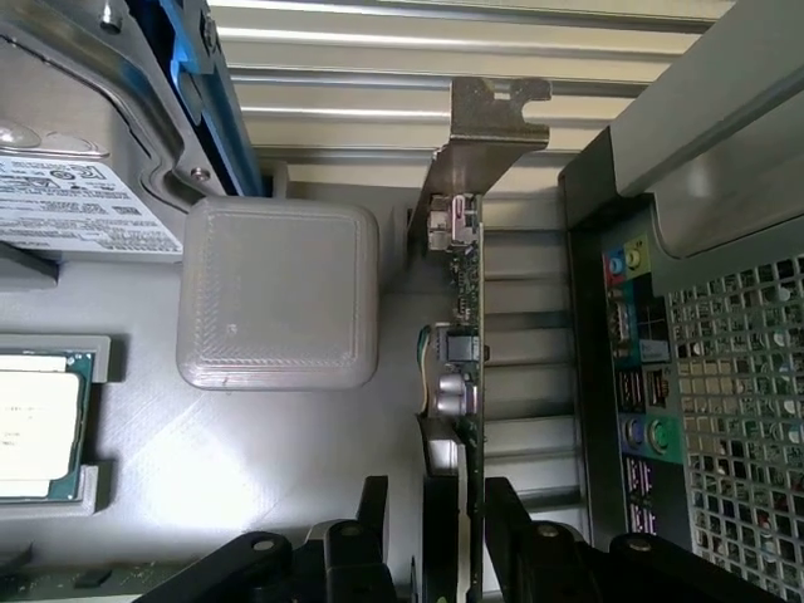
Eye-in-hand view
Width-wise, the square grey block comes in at 0.028 metres.
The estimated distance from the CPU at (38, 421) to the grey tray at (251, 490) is 0.080 metres.
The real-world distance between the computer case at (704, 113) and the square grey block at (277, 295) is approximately 0.138 metres.
